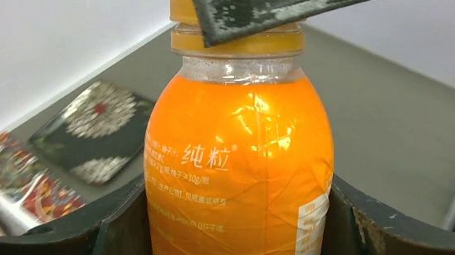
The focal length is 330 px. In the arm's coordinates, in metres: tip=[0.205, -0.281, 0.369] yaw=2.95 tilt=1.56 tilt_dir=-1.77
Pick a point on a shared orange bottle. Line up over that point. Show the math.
Shared orange bottle: pixel (237, 161)
Going straight down, the gripper lands at: (238, 169)
Error right in the image: about 0.003 m
Error up in the image: about -0.035 m, ignoring height (the point only appears above the landing spot because of the viewpoint)
Image right, in the arm's axes = (cos(yaw), sin(yaw)) = (cos(2.95), sin(2.95)) = (-0.982, 0.190)
Image up, in the arm's axes = (-sin(yaw), cos(yaw)) = (-0.190, -0.982)
Move = error right * image right + error up * image up = 0.003 * (-0.982, 0.190) + (-0.035) * (-0.190, -0.982) = (0.004, 0.035) m
Goal = tip + move = (0.205, -0.281) + (0.004, 0.035) = (0.209, -0.246) m
Length of the move = sqrt(0.004^2 + 0.035^2) = 0.035 m
Lined up already (within 0.02 m)? 0.035 >= 0.02, so no
